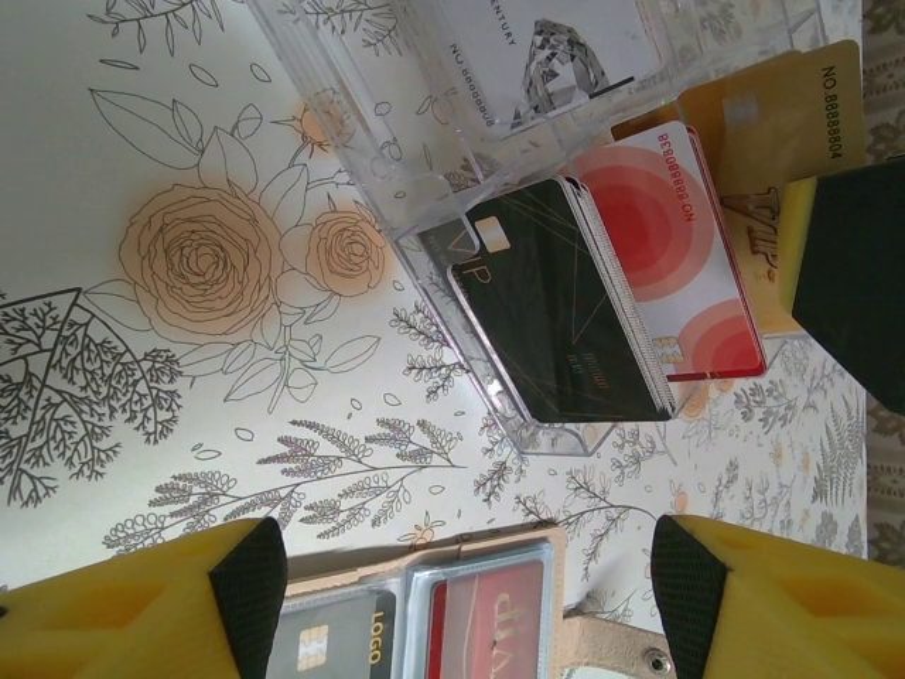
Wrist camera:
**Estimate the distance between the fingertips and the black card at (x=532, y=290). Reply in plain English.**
Straight-line range from the fingertips to the black card at (x=532, y=290): 9.4 centimeters.

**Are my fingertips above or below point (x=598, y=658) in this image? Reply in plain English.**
In the image, the fingertips are above point (x=598, y=658).

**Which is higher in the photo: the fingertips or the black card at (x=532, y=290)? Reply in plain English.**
The black card at (x=532, y=290) is higher in the photo.

